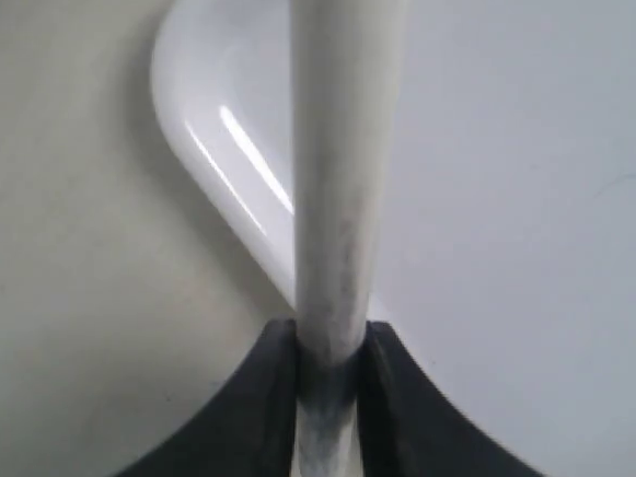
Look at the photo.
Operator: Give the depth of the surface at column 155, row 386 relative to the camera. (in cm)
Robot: 17.3
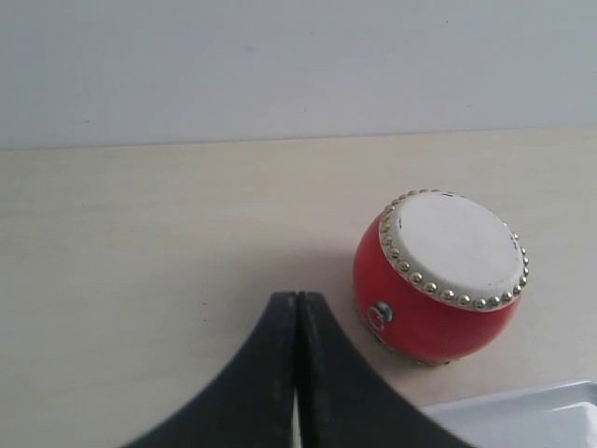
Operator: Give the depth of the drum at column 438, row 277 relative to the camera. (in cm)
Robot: 35.5
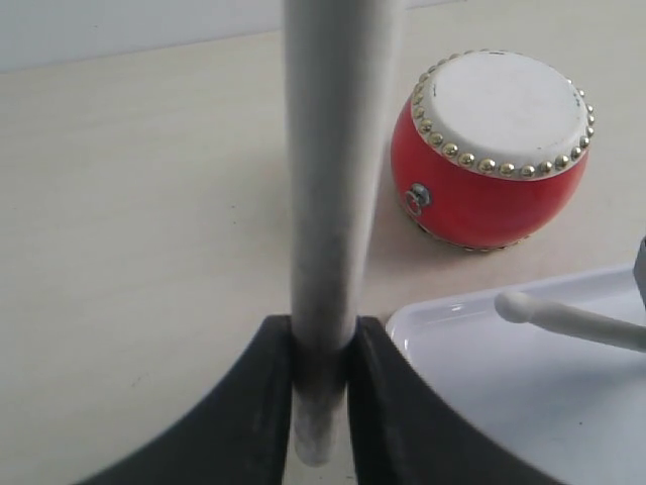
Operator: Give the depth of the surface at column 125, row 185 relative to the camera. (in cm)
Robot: 44.6
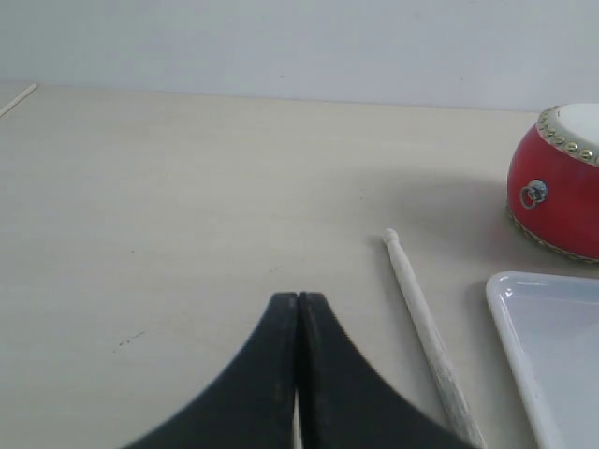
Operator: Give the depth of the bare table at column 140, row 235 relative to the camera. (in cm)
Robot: 41.5
